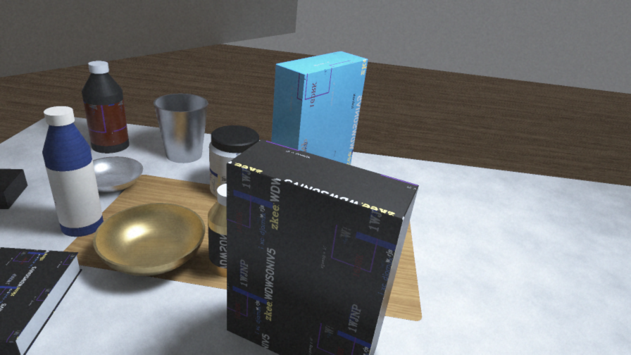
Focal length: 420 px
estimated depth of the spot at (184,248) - 56 centimeters
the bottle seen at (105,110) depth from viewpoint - 73 centimeters
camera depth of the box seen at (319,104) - 64 centimeters
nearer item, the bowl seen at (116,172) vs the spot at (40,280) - the spot at (40,280)
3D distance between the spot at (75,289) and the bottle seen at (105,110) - 35 centimeters
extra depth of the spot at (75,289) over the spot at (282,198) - 14 centimeters
